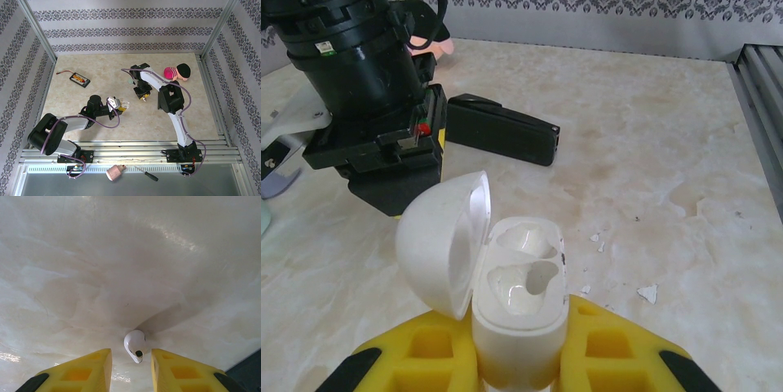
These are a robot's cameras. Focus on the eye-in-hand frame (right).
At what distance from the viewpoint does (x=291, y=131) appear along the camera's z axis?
18.6 centimetres

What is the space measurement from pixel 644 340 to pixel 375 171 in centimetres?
18.5

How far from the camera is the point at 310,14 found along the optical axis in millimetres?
142

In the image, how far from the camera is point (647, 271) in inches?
9.11

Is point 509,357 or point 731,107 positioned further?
point 731,107

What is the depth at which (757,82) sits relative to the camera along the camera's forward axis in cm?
47.0

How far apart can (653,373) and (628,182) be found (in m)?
0.26

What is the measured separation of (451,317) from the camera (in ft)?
0.24

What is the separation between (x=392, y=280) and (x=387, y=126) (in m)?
0.12

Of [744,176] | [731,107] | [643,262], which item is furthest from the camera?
[731,107]

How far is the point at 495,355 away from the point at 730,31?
0.69 meters

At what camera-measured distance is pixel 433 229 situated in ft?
0.21

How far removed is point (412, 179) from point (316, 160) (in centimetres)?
5.2

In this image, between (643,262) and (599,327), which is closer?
(599,327)

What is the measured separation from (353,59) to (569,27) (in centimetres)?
57.3

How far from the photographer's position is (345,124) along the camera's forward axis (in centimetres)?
18.1

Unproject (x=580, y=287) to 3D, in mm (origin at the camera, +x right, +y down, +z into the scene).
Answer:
(45, 62, 224)

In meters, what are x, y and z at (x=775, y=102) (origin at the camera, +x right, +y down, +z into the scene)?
(0.332, -0.122, 0.407)

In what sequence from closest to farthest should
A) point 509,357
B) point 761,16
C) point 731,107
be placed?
point 509,357 → point 731,107 → point 761,16

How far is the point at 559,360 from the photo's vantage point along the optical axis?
64mm

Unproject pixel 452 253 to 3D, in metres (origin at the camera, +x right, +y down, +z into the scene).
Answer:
(-0.013, 0.011, 0.064)

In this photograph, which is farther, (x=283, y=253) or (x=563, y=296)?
(x=283, y=253)

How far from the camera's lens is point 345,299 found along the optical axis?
0.22 metres
